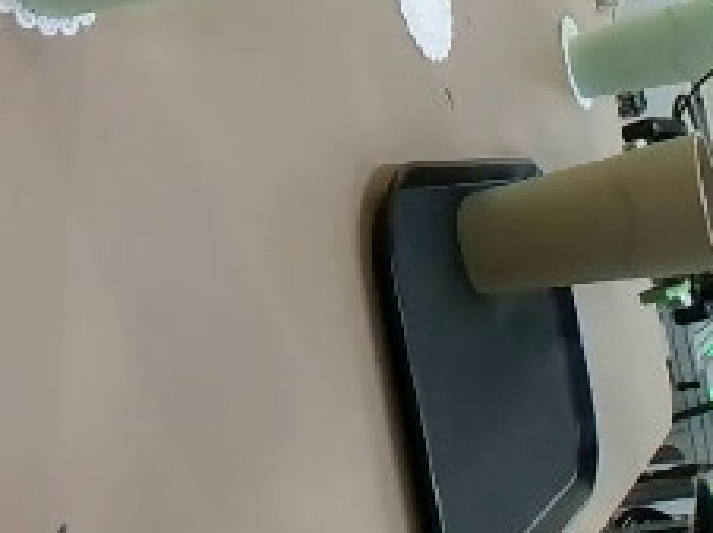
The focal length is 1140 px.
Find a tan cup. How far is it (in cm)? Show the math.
Position in the image: (632, 212)
Edges: (579, 168), (602, 279)
Span in pixels = √((602 − 579)² + (279 − 168)²) = 113 px
Actual span ≈ 6.9 cm
Depth = focal length × actual span / span in pixels = 1140 × 6.9 / 113 = 69.6 cm
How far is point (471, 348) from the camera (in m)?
0.690
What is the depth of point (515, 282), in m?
0.703
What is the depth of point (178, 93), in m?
0.461
